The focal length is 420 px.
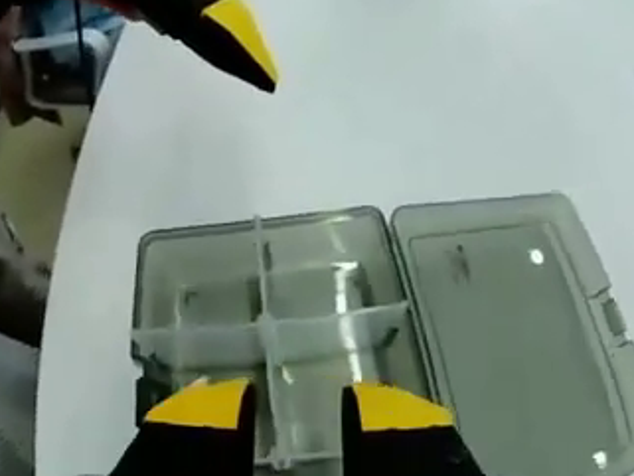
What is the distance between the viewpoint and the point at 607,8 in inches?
17.42

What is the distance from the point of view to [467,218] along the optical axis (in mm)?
206

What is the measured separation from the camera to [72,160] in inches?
48.56

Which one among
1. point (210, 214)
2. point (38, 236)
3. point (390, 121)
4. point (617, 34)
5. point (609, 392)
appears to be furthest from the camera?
point (38, 236)

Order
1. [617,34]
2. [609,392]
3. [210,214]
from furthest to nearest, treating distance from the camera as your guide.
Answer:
[617,34] → [210,214] → [609,392]

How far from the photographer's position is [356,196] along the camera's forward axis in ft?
0.828

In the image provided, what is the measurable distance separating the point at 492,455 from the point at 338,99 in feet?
0.840

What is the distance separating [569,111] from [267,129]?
0.257 metres

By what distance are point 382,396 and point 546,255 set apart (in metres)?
0.145

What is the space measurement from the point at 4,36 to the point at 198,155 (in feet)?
2.923

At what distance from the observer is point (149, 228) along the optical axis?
24.0 cm

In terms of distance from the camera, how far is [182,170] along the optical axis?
0.867ft

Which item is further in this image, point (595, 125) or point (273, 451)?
point (595, 125)

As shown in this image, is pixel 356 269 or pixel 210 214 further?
pixel 210 214

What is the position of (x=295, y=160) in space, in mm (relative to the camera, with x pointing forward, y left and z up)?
(268, 14, 50)

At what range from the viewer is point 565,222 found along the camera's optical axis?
20.6 cm

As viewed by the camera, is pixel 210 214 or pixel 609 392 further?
pixel 210 214

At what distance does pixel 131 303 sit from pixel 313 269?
10.2 centimetres

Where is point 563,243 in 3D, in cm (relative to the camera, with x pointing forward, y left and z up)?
(20.2, -13.6, -0.6)

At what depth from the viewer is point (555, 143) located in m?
0.280

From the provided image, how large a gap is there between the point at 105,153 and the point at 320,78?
17.8 centimetres

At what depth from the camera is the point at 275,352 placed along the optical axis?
18.6 cm

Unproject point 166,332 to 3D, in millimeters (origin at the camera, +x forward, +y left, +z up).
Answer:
(153, 58, -38)
